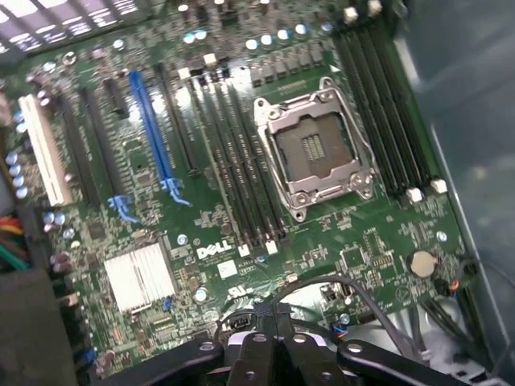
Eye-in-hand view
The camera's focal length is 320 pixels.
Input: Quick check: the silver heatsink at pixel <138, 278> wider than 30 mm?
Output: yes
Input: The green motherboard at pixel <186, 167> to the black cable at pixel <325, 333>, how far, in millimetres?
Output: 161
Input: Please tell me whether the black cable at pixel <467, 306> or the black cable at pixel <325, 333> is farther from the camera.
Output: black cable at pixel <467, 306>
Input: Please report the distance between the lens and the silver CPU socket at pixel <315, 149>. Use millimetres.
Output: 250
